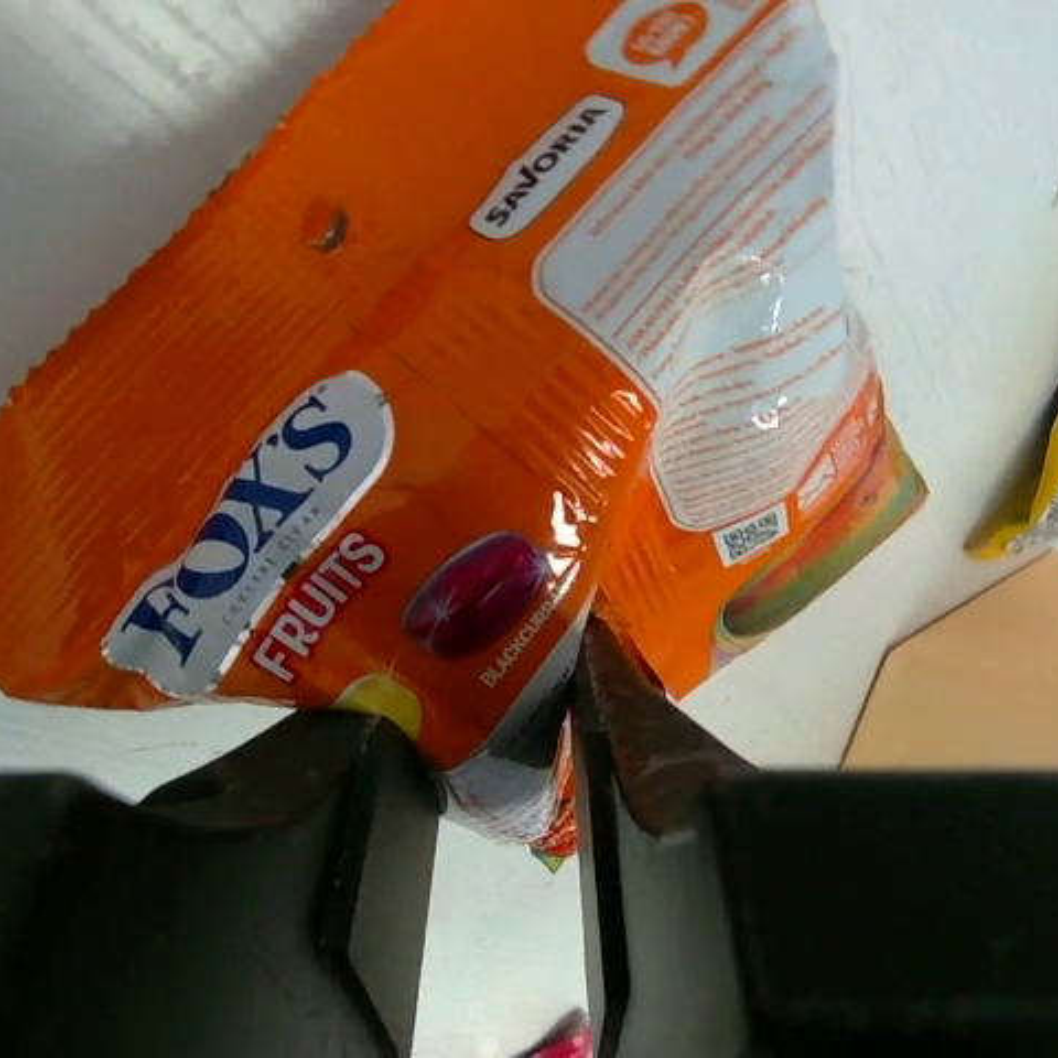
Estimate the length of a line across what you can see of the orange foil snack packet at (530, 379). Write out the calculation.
Real span ≈ 10.5 cm
Endpoints: (210, 700), (833, 77)
Span in pixels = √((833 − 210)² + (700 − 77)²) = 881 px
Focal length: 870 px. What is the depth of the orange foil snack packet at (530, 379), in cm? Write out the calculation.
Distance = focal length × real span / span in pixels = 870 × 10.5 / 881 = 10.4 cm
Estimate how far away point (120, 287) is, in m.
0.10
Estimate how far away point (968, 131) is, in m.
0.18
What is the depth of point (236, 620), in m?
0.10
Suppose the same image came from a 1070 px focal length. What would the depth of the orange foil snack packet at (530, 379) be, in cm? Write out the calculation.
Distance = focal length × real span / span in pixels = 1070 × 10.5 / 881 = 12.8 cm
